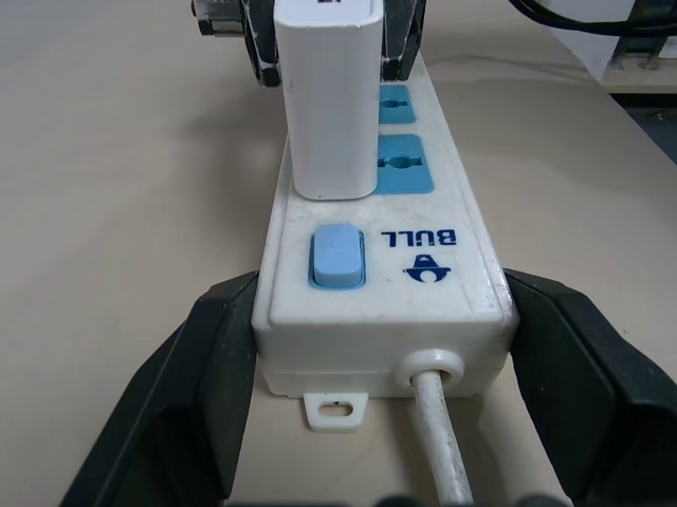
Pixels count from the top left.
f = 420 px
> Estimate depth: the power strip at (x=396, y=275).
It's 9.4 centimetres away.
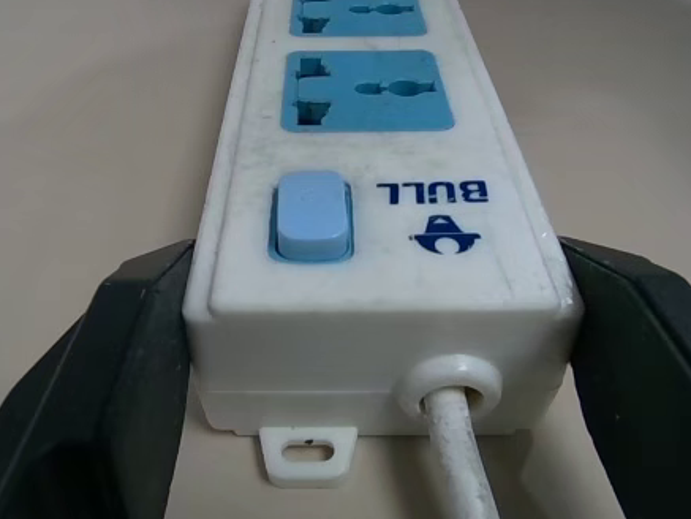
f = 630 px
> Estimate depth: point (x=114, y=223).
It's 14.7 centimetres away.
